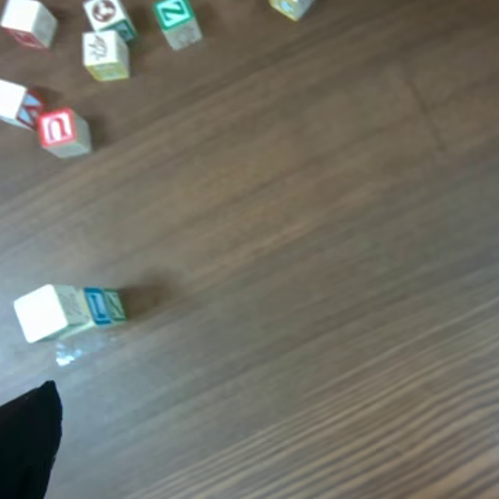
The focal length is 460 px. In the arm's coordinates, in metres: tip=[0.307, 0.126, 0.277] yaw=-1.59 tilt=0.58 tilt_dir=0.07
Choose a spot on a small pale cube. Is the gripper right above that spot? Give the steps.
Small pale cube: at (28, 20)
Spot straight below the gripper: (302, 338)
Gap right in the picture ≈ -0.243 m
Gap up in the picture ≈ 0.275 m
Picture right, in the arm's axes = (cos(yaw), sin(yaw)) = (cos(-1.59), sin(-1.59)) = (-0.019, -1.000)
Picture up, in the arm's axes = (-sin(yaw), cos(yaw)) = (1.000, -0.019)
Move = gap right · picture right + gap up · picture up = -0.243 · (-0.019, -1.000) + 0.275 · (1.000, -0.019) = (0.280, 0.238) m
New position = tip + move = (0.307, 0.126) + (0.280, 0.238) = (0.587, 0.364) m
Distance to move = √(0.280² + 0.238²) = 0.367 m
Lined up (within 0.02 m)? 0.367 ≥ 0.02, so no
